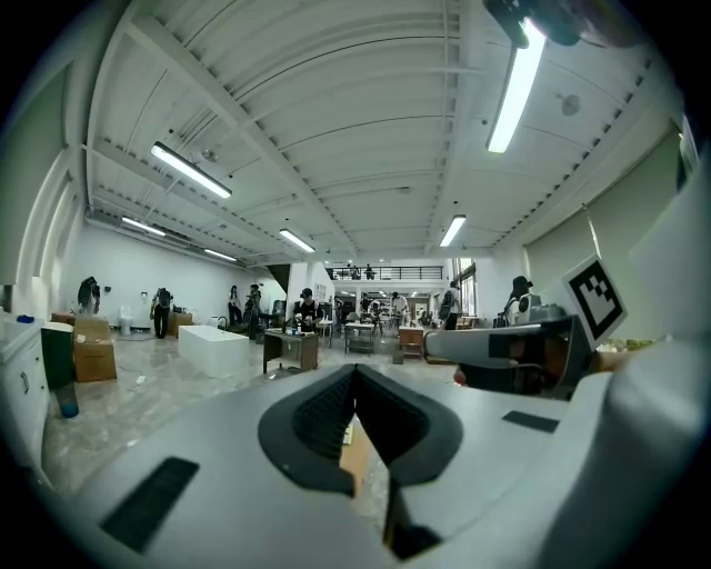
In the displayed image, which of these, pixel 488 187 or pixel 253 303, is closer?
pixel 488 187

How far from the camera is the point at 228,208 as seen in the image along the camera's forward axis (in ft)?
8.268

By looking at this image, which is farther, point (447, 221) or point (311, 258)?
point (311, 258)

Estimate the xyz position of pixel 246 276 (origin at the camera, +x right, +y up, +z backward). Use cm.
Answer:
(-375.1, 31.5, -530.7)

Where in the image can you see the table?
(354,451)

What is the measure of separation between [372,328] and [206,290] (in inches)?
197.21

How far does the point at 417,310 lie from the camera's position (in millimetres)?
5024

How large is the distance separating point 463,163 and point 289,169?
2060 millimetres

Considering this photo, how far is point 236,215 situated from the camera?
2765mm

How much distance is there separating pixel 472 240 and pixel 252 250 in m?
6.140

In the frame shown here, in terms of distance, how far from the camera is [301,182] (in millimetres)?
1969

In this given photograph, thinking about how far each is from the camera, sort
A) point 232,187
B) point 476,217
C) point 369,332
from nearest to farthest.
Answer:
point 232,187 → point 476,217 → point 369,332

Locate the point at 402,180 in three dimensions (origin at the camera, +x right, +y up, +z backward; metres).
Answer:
(0.647, 1.368, -1.940)

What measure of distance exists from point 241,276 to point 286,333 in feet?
13.452

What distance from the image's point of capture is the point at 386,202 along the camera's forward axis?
2467 mm

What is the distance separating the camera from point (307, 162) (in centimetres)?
169.9

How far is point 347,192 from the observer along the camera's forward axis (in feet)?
7.462

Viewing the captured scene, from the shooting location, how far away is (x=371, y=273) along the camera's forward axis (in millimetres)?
5159
